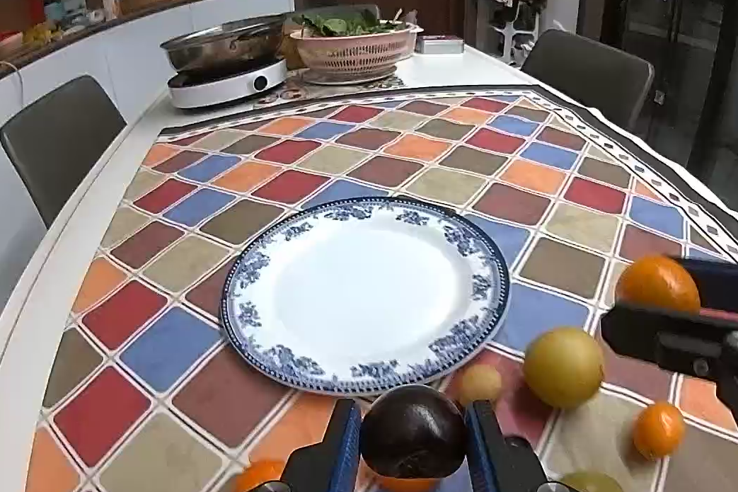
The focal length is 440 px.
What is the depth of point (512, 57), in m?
1.932
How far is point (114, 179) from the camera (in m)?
0.509
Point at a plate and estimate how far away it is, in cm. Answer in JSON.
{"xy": [352, 295], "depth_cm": 32.2}
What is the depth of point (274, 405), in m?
0.256
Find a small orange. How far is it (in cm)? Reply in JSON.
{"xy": [659, 426], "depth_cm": 21.2}
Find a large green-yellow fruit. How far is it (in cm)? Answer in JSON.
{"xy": [564, 359], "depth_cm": 22.9}
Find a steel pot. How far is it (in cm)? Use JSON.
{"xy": [223, 49], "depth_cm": 62.7}
